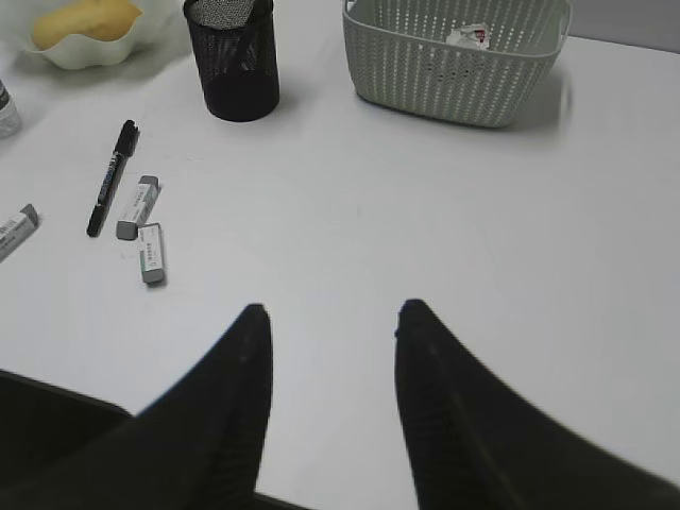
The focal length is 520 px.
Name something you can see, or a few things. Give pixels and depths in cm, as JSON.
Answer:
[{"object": "pen", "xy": [112, 175], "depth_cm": 45.2}]

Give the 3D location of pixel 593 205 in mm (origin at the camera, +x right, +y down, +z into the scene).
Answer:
(213, -26, 446)

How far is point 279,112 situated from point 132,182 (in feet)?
0.515

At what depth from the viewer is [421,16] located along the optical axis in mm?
573

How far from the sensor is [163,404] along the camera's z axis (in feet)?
0.258

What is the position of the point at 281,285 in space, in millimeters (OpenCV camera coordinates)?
(-46, 37, 392)

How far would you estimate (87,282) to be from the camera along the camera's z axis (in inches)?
15.46

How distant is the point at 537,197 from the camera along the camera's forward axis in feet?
1.483

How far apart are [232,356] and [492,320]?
313 mm

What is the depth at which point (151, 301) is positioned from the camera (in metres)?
0.383

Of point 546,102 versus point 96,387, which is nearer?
point 96,387

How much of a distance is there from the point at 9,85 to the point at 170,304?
335 millimetres

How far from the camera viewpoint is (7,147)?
1.578 ft

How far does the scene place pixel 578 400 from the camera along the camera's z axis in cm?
34.0

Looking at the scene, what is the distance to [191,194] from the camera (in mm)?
449

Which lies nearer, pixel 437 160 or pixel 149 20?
pixel 437 160

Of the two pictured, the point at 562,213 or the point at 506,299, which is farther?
the point at 562,213

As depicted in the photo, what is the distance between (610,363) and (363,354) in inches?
6.56
